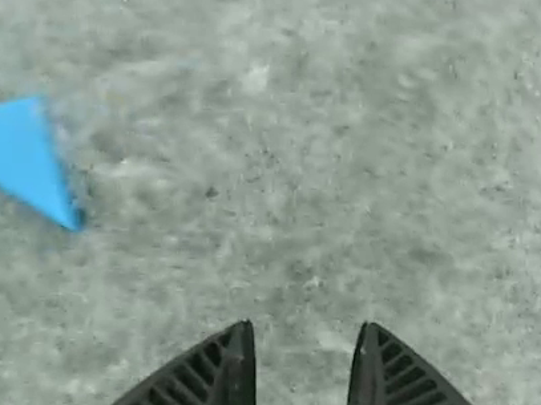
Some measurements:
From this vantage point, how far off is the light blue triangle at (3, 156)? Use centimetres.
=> Approx. 15.1 cm
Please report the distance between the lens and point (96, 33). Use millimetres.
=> Approx. 167 mm
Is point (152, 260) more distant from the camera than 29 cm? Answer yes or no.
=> No
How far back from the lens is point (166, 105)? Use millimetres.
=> Approx. 166 mm
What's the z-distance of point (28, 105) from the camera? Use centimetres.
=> Approx. 15.1 cm
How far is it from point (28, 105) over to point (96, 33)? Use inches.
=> Approx. 1.1 in
